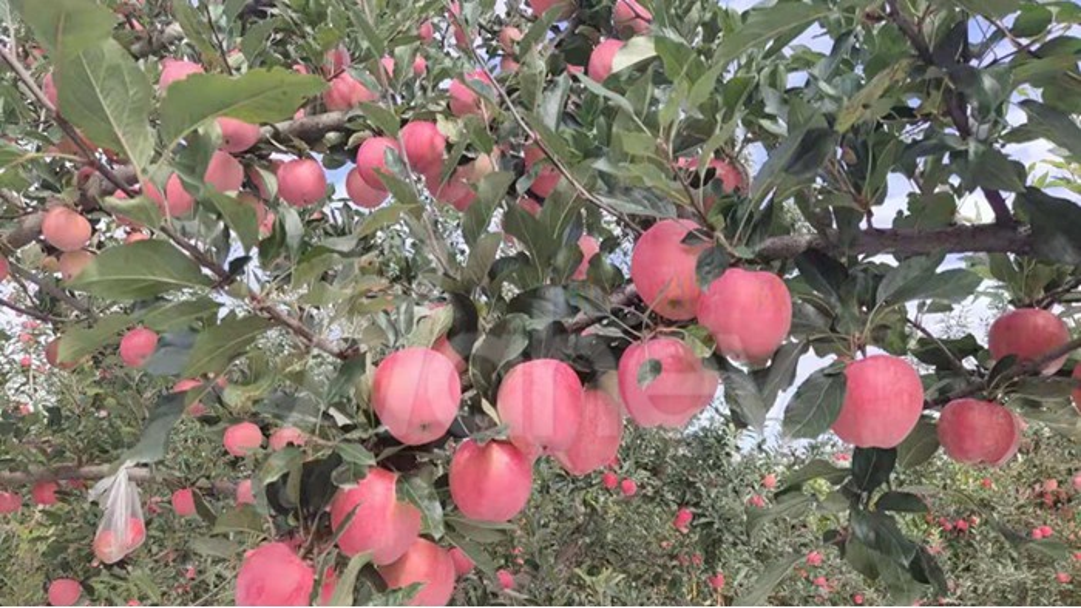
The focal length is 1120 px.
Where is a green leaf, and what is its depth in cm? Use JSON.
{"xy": [235, 99], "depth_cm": 63.2}
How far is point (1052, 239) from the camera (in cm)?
78.3
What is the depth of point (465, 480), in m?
0.78
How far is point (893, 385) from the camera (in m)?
0.80
